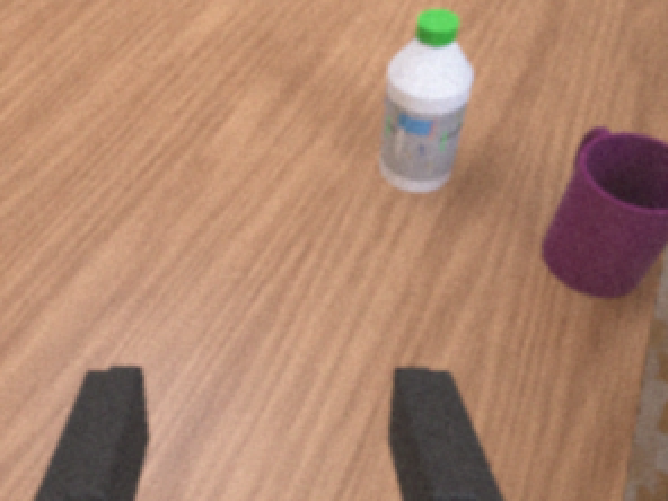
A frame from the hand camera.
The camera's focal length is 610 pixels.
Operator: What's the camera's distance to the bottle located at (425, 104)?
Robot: The camera sees the bottle located at (425, 104) at a depth of 18.2 inches.
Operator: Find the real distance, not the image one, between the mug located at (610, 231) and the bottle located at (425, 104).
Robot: The vector from the mug located at (610, 231) to the bottle located at (425, 104) has a length of 6.0 inches.
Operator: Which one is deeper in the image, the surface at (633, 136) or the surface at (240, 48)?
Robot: Between the surface at (240, 48) and the surface at (633, 136), the greater distance from the camera belongs to the surface at (240, 48).
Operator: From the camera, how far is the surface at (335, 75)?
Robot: The camera is separated from the surface at (335, 75) by 25.1 inches.
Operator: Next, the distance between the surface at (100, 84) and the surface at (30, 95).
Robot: Straight-line distance, the surface at (100, 84) to the surface at (30, 95): 3.0 inches.
